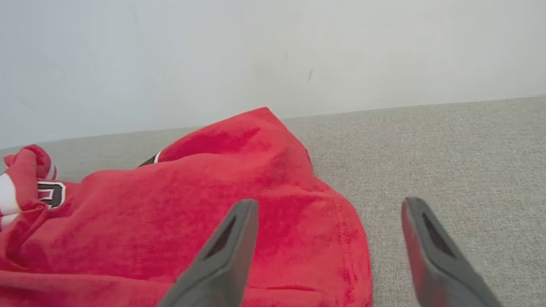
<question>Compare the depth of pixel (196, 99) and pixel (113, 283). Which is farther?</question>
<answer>pixel (196, 99)</answer>
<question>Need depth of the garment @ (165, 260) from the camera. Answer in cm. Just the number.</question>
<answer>21.1</answer>
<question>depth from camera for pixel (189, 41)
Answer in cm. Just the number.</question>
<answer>66.7</answer>
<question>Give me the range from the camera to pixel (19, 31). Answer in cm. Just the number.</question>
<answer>75.2</answer>
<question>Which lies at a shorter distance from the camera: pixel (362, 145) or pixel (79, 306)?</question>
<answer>pixel (79, 306)</answer>
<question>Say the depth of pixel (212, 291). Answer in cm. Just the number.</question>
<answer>8.1</answer>
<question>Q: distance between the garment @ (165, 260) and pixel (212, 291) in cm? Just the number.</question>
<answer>14.0</answer>
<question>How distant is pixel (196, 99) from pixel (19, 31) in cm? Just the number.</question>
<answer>33.2</answer>
